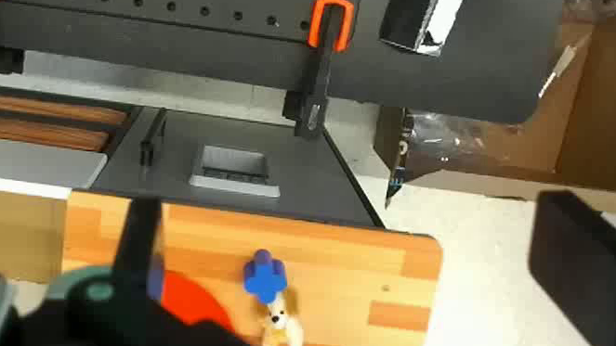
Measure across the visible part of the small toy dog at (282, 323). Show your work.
Physical size ≈ 5.3 cm
Endpoints: (282, 292), (282, 342)
Apparent size = 342 - 292 = 50 px
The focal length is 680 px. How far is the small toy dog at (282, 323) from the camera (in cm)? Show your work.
Depth = focal length · physical size / apparent size = 680 · 5.3 / 50 = 72.1 cm
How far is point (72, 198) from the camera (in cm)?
71.0
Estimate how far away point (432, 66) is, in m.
0.540
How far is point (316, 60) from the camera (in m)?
0.520
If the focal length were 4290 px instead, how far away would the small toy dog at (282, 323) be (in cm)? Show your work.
Depth = focal length · physical size / apparent size = 4290 · 5.3 / 50 = 454.7 cm
